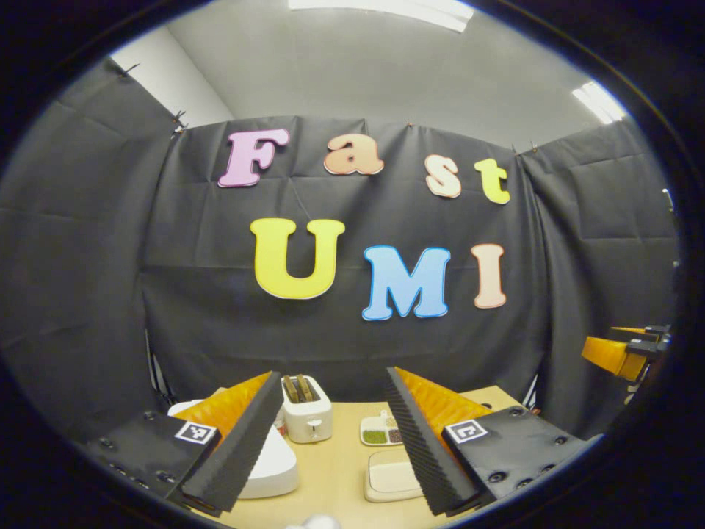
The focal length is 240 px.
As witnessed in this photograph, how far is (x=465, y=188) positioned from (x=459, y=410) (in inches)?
35.58

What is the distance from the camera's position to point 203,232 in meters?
0.64

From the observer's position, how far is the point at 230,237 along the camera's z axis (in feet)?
2.14

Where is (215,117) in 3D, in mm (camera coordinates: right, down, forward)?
(-1061, -1375, 1286)

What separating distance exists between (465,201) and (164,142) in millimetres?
1274

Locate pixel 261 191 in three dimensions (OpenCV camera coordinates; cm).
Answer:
(-28.6, -27.0, 67.8)

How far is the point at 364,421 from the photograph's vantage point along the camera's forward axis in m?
0.60

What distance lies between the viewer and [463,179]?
31.08 inches

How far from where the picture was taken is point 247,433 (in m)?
0.07

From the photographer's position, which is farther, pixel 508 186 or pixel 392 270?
pixel 508 186

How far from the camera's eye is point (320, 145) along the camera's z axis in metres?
0.73

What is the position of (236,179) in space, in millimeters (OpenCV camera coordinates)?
(-388, -332, 677)

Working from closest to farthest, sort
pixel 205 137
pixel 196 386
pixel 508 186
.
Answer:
pixel 196 386 < pixel 205 137 < pixel 508 186

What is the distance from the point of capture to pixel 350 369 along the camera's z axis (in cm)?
68.9

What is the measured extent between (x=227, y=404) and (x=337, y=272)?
611 millimetres

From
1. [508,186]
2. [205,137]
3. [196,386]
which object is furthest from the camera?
[508,186]

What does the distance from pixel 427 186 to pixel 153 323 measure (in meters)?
1.10

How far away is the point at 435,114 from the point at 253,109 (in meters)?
1.69

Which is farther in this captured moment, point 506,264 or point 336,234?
point 506,264

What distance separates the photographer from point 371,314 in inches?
27.86

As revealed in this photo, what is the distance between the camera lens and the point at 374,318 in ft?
2.32

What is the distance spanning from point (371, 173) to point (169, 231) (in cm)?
72.9
